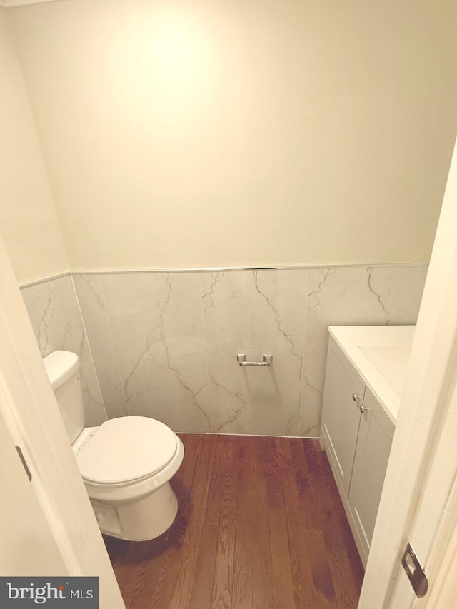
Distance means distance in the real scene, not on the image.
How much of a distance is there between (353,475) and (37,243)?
1743mm

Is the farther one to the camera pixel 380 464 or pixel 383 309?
pixel 383 309

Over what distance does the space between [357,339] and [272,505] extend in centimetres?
92

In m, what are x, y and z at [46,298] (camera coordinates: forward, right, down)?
(1.25, -0.86, -0.03)

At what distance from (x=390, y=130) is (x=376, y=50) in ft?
0.94

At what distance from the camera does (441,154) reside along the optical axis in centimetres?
113

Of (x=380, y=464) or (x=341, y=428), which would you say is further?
(x=341, y=428)

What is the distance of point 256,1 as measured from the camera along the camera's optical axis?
1.00 m

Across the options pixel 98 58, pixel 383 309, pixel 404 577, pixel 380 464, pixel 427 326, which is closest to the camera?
pixel 427 326

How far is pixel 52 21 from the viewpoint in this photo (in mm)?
1067

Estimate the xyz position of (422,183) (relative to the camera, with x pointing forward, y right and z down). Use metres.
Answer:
(1.17, 0.86, -0.54)

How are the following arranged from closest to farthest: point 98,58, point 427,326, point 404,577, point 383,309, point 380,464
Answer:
point 427,326 → point 404,577 → point 380,464 → point 98,58 → point 383,309

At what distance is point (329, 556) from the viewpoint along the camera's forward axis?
1.10 metres

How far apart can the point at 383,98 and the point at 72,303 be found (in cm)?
173

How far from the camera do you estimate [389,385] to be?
3.09 ft

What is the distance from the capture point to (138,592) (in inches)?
40.5

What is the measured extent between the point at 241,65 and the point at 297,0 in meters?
0.28

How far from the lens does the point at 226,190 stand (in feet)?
4.06

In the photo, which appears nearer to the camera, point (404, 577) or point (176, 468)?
point (404, 577)

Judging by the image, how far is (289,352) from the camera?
1476mm

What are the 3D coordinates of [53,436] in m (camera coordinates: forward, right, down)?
(0.50, -0.33, 0.25)

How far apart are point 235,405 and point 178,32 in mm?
1815

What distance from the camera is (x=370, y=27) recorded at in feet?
3.27
